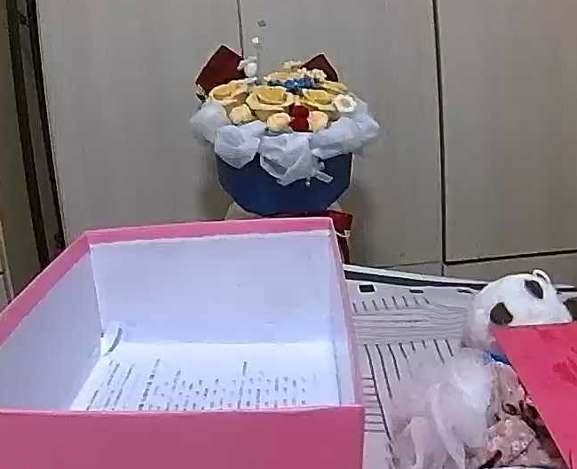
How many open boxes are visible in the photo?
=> One open box
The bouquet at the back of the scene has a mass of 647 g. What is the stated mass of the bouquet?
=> The stated mass of the bouquet is 647 g.
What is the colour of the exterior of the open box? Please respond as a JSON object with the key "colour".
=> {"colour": "pink"}
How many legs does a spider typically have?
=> Eight legs
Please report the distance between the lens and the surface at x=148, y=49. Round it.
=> 1.12 metres
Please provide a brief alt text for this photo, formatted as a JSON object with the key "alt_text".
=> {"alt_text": "An open box in the foreground, with a decorative bouquet behind it and a plush toy to the right"}
